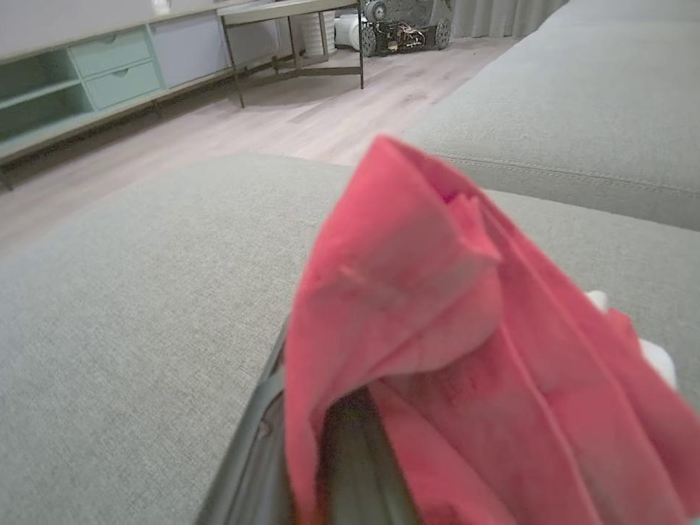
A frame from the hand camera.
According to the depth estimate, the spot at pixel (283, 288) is 24 cm from the camera.
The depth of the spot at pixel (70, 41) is 154 cm.
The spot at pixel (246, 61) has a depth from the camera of 249 cm.
